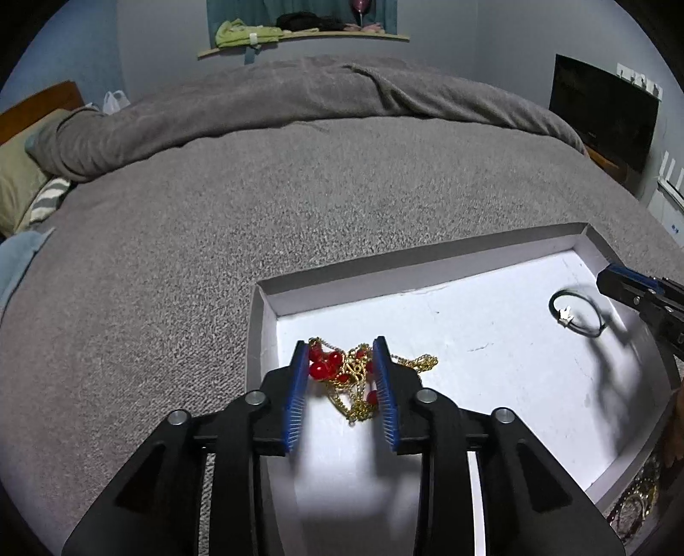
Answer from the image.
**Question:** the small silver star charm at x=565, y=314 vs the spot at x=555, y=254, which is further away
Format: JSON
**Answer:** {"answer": "spot at x=555, y=254"}

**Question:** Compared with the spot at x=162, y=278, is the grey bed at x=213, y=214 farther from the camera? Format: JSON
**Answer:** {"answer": true}

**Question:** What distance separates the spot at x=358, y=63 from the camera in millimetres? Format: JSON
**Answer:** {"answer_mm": 764}

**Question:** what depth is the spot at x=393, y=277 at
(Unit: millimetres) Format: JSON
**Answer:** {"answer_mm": 165}

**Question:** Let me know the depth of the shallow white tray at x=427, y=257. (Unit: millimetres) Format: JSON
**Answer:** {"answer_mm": 161}

